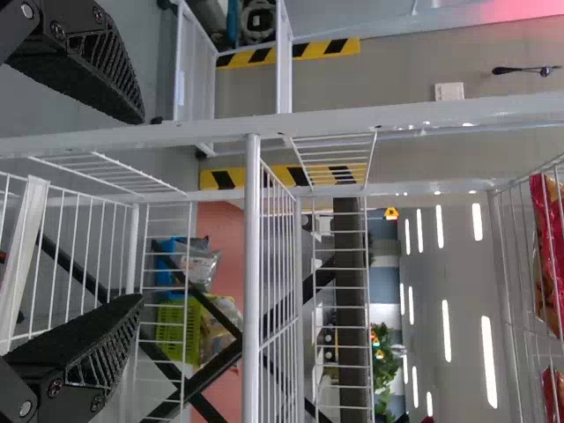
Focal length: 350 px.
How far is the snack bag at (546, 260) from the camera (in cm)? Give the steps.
True size ≈ 15.1 cm
Opposite edges: (546, 176), (546, 323)
Size in pixels = 323 - 176 = 147 px
Depth = focal length * true size / size in pixels = 350 * 15.1 / 147 = 36.0 cm
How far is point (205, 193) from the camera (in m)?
0.541
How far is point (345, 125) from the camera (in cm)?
26.6
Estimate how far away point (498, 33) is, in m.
1.487
